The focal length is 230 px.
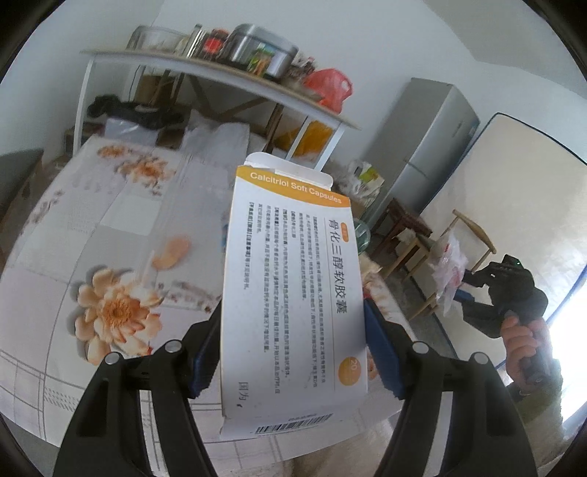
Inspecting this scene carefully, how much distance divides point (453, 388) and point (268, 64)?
812 mm

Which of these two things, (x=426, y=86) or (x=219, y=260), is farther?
(x=426, y=86)

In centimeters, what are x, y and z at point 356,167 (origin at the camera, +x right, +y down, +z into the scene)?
(62.4, -78.8, 210.4)

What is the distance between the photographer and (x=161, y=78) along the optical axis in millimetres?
933

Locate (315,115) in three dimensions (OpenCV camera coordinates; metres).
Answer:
(0.078, -0.463, 0.699)

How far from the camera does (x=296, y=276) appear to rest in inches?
3.66

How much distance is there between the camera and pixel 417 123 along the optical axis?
1489 mm

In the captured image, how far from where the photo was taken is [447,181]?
1581 mm

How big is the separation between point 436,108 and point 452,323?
1.649 meters

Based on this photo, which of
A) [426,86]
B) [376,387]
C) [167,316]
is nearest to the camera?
[167,316]

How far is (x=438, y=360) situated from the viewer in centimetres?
6.2

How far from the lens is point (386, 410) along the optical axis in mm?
193

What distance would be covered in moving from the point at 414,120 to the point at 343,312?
207.4cm

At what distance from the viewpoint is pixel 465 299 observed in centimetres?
24.3

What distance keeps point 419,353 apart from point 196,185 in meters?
0.415

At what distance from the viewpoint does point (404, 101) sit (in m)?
1.640

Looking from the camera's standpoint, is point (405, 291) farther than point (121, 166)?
Yes

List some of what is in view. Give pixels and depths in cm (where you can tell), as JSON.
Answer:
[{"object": "medicine box", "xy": [294, 294], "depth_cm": 9.0}, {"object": "red plastic bag", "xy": [330, 88], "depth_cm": 78.3}, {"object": "floral cloth", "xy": [92, 239]}, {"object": "metal pot", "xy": [264, 51]}]
